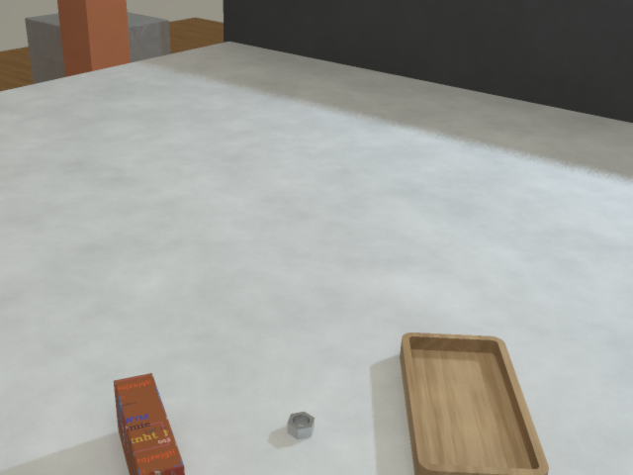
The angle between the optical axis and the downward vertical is 64°.
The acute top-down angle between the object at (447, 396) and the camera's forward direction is 0°.
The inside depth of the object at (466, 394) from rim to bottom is 9 mm.
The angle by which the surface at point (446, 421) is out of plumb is 90°.
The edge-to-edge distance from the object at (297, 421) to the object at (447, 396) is 50 mm.
